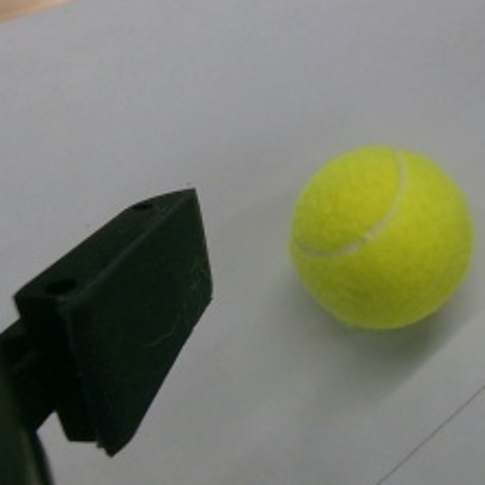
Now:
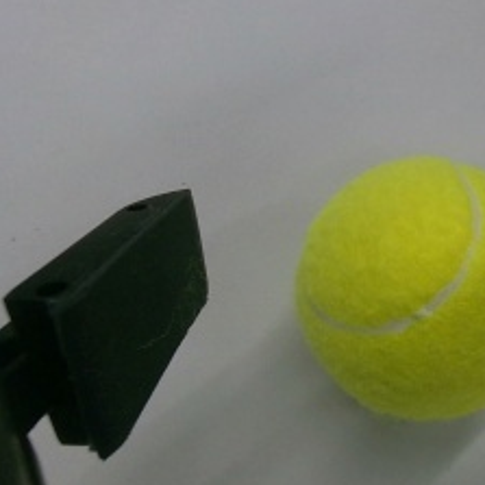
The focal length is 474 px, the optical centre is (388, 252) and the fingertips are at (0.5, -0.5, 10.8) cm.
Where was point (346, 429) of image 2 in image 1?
[333, 350]
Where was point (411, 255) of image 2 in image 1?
[359, 201]
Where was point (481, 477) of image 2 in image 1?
[434, 383]
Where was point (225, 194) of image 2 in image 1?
[233, 191]
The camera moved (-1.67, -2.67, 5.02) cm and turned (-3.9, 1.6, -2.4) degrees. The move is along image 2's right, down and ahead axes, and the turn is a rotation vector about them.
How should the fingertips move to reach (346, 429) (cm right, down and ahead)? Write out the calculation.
Match in image 1: (333, 350)
Lens distortion: small
Corrected for the turn = (333, 350) rotated by (3.9, -1.6, 2.4) degrees = (317, 314)
Disparity in y = 314 − 429 = -115 px
Pixels from centre = 314 − 252 = 62 px
Depth = (focal length × move down − pixels from centre × move ahead) ÷ disparity = (474 × (-2.67) − 62 × 5.02) ÷ (-115) = (-1265.58 − 311.24) ÷ (-115) = -1576.82 ÷ (-115) = 13.7 cm
Right of the camera = (x − centre x) × depth ÷ focal length = (346 − 388) × 13.7 ÷ 474 = -1.2 cm
Down from the camera = (y − centre y) × depth ÷ focal length = (429 − 252) × 13.7 ÷ 474 = 5.1 cm
From the fingertips = (right, down, depth) − fingertips = (-1.2, 5.1, 13.7) − (0.5, -0.5, 10.8) = (-1.7, 5.6, 2.9) cm
Would the fingertips close on that exact spot? no
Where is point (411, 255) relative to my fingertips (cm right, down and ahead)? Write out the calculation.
Match in image 1: (359, 201)
Lens distortion: small
Corrected for the turn = (359, 201) rotated by (3.9, -1.6, 2.4) degrees = (348, 166)
Disparity in y = 166 − 255 = -89 px
Pixels from centre = 166 − 252 = -86 px
Depth = (focal length × move down − pixels from centre × move ahead) ÷ disparity = (474 × (-2.67) − (-86) × 5.02) ÷ (-89) = (-1265.58 − (-431.72)) ÷ (-89) = -833.86 ÷ (-89) = 9.4 cm
Right of the camera = (x − centre x) × depth ÷ focal length = (411 − 388) × 9.4 ÷ 474 = 0.5 cm
Down from the camera = (y − centre y) × depth ÷ focal length = (255 − 252) × 9.4 ÷ 474 = 0.1 cm
From the fingertips = (right, down, depth) − fingertips = (0.5, 0.1, 9.4) − (0.5, -0.5, 10.8) = (0.0, 0.6, -1.4) cm
Would the fingertips close on that exact spot? yes
